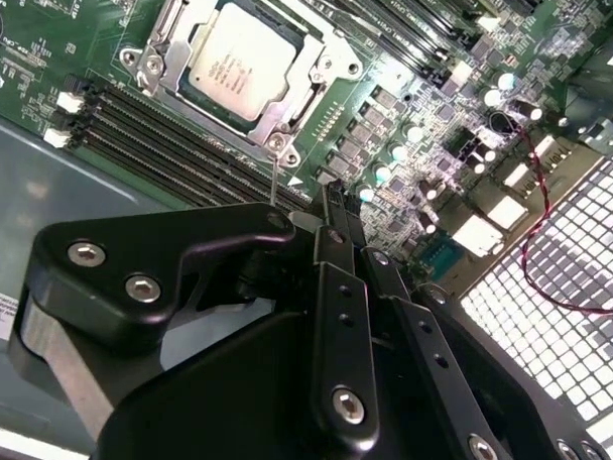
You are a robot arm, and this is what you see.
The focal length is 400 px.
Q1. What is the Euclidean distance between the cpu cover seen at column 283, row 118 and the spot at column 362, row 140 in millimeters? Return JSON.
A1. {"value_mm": 42}

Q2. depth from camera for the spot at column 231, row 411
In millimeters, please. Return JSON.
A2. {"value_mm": 63}

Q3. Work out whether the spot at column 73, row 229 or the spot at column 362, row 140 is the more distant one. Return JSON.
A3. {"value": "spot at column 362, row 140"}

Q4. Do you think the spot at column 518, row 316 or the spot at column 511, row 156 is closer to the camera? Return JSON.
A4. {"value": "spot at column 518, row 316"}

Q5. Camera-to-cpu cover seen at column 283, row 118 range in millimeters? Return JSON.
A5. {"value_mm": 202}

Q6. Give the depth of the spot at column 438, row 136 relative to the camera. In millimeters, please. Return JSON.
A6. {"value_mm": 216}

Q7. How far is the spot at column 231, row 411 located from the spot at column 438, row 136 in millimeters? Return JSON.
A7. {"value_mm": 191}

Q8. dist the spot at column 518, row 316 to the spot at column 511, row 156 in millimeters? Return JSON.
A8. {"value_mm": 87}

